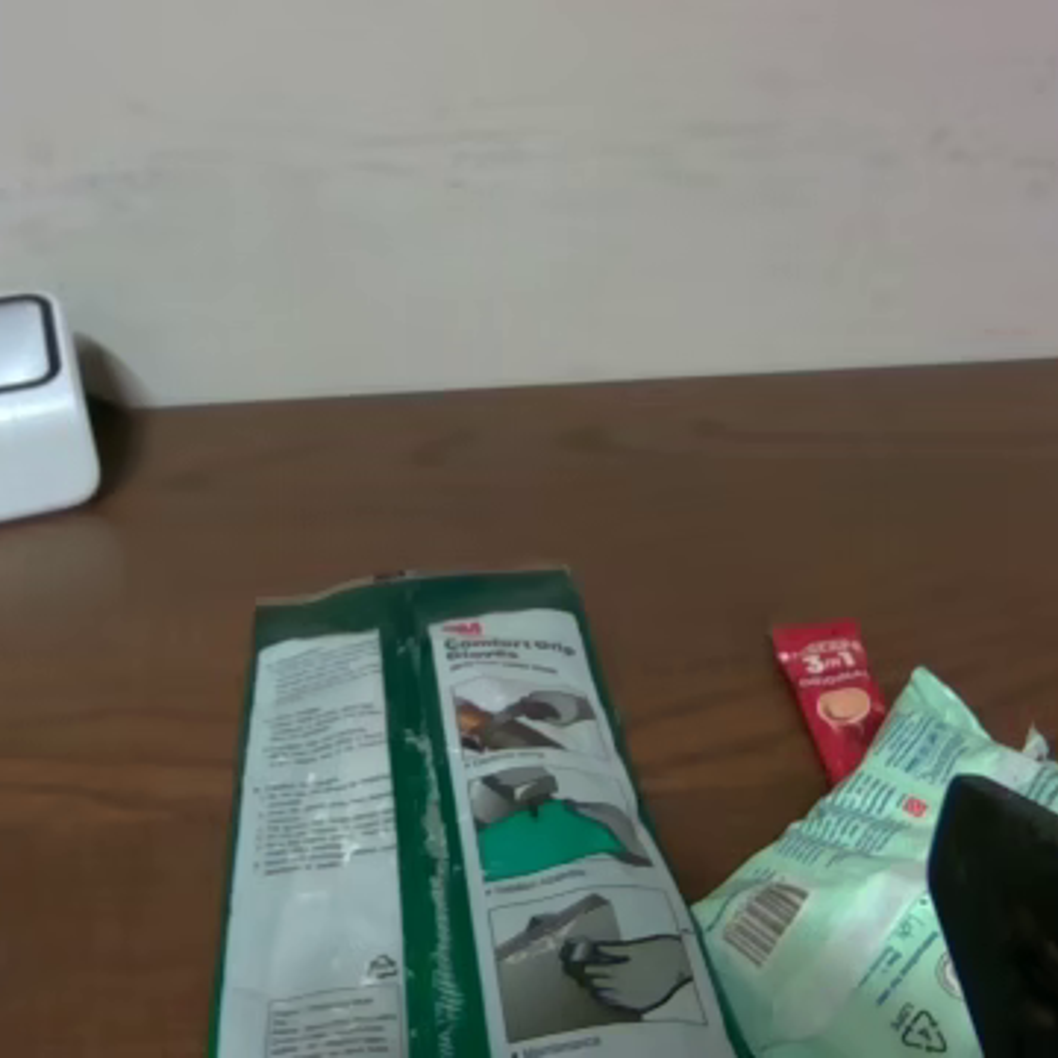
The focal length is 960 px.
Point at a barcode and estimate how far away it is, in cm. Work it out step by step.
Pixel: (768, 912)
Opposite edges: (741, 953), (786, 885)
Size in the image = sqrt((786 - 741)^2 + (953 - 885)^2) = 82 px
Real size: about 2.3 cm
Distance = focal length * real size / size in the image = 960 * 2.3 / 82 = 26.9 cm
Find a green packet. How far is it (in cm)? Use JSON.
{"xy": [459, 921], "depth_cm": 25.9}
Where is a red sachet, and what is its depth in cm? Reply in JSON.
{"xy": [818, 648], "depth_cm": 36.2}
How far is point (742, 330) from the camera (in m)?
0.604
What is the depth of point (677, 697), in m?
0.358
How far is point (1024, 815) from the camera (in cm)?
8.2
